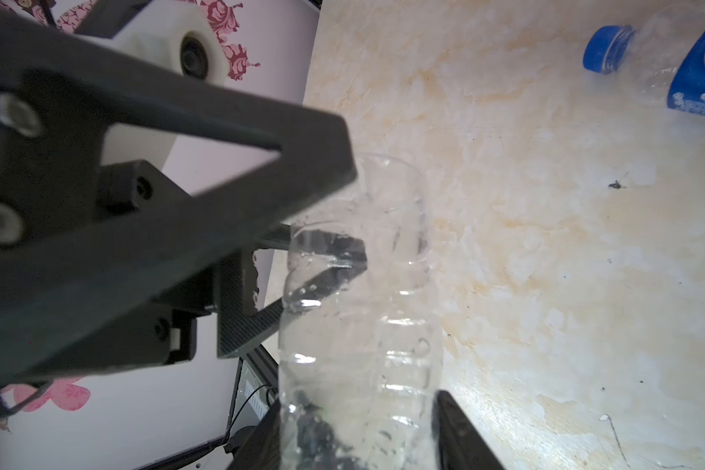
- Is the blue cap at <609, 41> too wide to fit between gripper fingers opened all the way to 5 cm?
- Nope
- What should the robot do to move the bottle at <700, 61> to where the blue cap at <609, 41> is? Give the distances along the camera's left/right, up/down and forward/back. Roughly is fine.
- 2 cm to the left, 4 cm up, 5 cm forward
